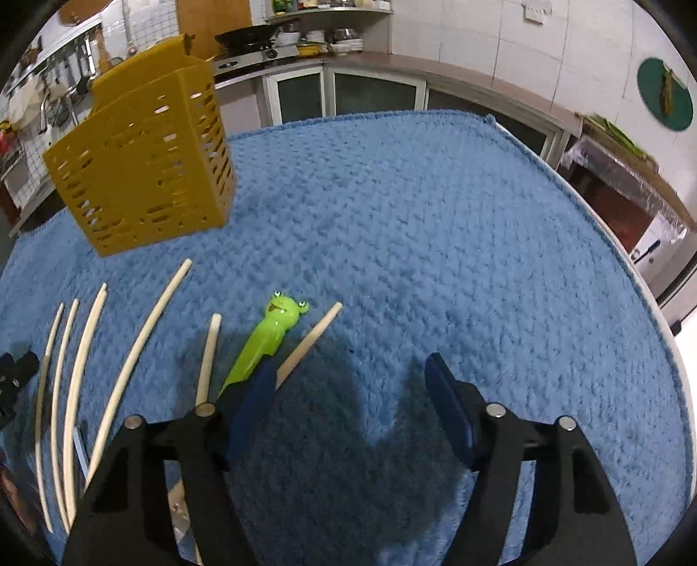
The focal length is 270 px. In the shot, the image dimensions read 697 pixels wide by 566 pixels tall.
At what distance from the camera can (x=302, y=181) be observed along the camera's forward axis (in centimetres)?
22.8

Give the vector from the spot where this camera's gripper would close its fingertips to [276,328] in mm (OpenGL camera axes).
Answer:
(-39, 14, -6)

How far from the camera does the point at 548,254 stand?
17.9cm

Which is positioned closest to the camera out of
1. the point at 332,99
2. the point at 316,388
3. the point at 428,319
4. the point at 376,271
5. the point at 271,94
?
the point at 316,388

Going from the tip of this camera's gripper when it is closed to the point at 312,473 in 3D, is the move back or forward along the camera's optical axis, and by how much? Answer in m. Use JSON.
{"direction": "back", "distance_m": 0.030}

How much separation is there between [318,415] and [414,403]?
0.05 m

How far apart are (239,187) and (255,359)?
0.17m

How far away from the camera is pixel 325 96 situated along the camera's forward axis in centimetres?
106.6

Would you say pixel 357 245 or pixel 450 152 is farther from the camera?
pixel 450 152

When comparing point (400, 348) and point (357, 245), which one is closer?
point (400, 348)

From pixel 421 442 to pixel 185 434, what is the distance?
0.10m

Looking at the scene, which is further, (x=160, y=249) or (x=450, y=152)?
(x=450, y=152)

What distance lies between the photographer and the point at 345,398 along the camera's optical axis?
0.400 ft

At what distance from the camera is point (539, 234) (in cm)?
19.3

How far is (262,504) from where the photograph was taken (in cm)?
8.8

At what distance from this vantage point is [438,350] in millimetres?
136

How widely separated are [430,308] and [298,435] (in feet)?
0.33

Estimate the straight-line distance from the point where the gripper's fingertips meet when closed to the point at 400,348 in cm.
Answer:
2.8

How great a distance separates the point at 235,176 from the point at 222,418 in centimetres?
23.2

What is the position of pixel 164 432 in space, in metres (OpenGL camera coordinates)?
(-0.059, -0.047, -0.061)

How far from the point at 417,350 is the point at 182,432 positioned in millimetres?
115

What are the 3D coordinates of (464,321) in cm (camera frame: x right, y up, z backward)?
(6.7, -2.1, -14.6)

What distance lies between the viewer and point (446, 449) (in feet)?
0.34

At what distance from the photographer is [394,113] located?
334 mm

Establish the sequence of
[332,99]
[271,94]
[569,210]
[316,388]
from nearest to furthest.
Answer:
[316,388] → [569,210] → [271,94] → [332,99]

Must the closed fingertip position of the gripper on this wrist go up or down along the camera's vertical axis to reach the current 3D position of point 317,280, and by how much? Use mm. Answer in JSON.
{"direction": "up", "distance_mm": 40}

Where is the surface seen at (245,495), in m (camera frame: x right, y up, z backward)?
(-0.048, -0.099, -0.090)
